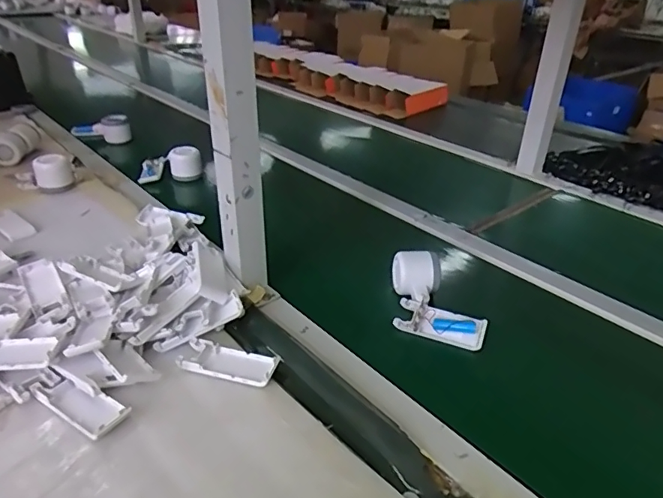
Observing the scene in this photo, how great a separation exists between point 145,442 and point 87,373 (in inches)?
4.10

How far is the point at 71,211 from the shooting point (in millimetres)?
835

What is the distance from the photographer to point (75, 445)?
1.461 feet

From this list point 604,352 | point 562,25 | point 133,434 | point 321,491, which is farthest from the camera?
point 562,25

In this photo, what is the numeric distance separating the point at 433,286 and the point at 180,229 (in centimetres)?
38.4

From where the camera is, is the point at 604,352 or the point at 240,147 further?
the point at 604,352

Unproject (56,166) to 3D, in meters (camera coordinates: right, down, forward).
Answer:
(-0.481, -0.144, 0.874)

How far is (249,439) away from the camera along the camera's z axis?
45.8 centimetres

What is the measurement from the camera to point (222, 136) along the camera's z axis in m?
0.56

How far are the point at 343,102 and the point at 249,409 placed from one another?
1.21 metres

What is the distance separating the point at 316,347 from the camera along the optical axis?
23.06 inches

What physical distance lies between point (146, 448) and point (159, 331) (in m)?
0.13

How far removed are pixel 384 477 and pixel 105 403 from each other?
271 mm

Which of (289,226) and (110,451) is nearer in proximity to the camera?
(110,451)

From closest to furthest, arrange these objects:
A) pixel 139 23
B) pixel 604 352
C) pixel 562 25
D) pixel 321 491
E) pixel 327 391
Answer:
pixel 321 491 → pixel 327 391 → pixel 604 352 → pixel 562 25 → pixel 139 23

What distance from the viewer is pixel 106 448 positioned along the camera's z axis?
0.45 meters

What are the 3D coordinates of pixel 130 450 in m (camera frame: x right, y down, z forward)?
(-0.180, 0.180, 0.447)

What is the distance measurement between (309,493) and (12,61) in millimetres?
1272

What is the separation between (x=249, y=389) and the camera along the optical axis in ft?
1.65

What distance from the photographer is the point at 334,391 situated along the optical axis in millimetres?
507

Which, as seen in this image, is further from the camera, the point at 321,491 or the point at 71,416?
the point at 71,416

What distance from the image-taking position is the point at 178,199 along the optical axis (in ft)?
3.35

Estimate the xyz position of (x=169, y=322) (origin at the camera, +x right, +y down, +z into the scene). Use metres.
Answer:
(-0.179, 0.082, 0.551)
